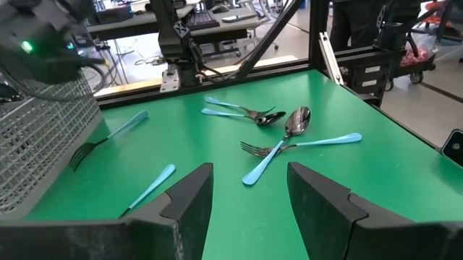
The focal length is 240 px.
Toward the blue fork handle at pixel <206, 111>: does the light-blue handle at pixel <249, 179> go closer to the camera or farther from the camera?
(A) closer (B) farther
B
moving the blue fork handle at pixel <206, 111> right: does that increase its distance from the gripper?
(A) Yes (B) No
B
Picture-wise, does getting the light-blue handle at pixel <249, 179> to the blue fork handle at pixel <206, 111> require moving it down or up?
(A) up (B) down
A
